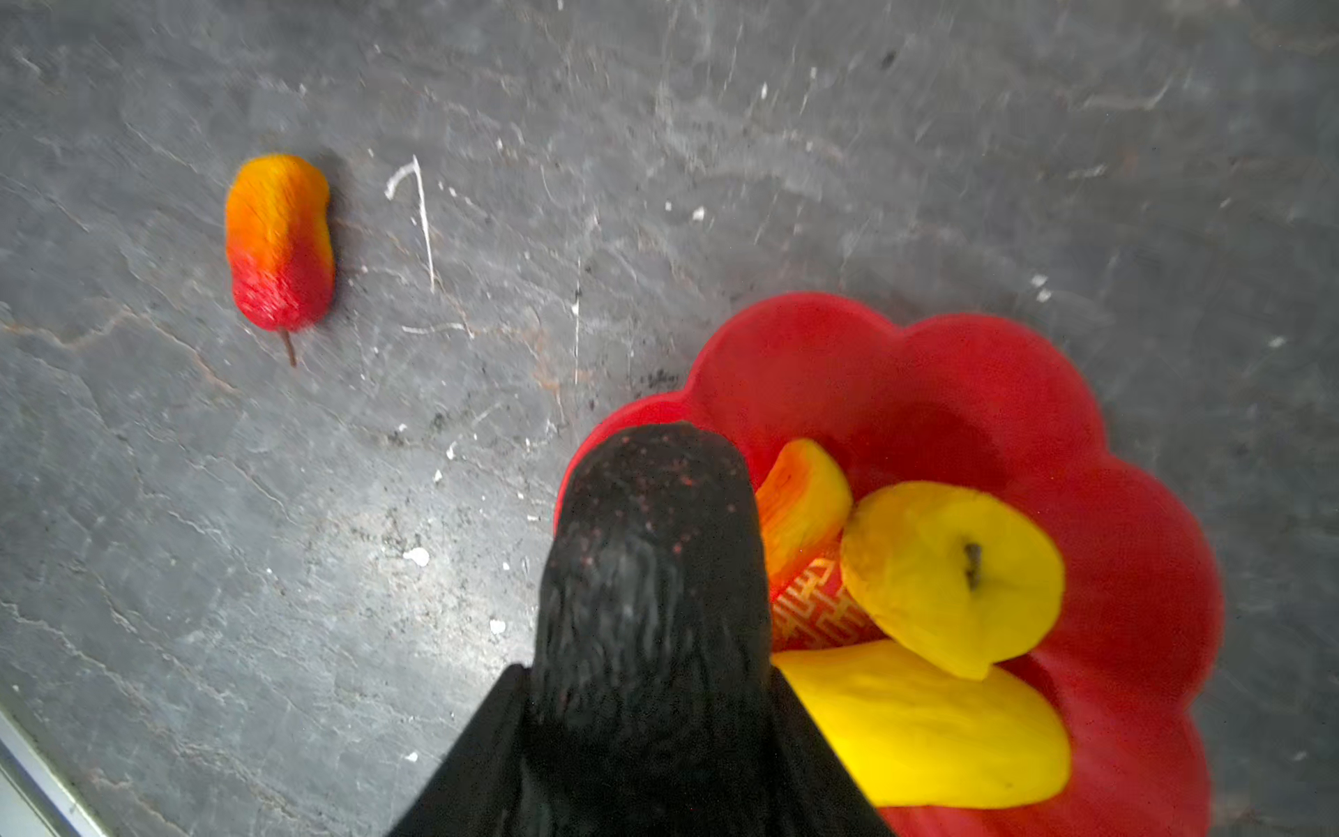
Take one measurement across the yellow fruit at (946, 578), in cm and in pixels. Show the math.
Actual span ≈ 5.9 cm
Edges: (905, 646), (996, 499)
Span in pixels = √((996 - 905)² + (646 - 499)²) = 173 px
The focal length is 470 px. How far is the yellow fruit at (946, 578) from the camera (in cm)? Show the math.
Depth = focal length · actual span / span in pixels = 470 · 5.9 / 173 = 16.0 cm
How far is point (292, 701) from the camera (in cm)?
23.7
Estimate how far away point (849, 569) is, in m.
0.195
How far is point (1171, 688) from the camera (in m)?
0.171
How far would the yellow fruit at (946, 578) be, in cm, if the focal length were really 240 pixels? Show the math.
Depth = focal length · actual span / span in pixels = 240 · 5.9 / 173 = 8.2 cm
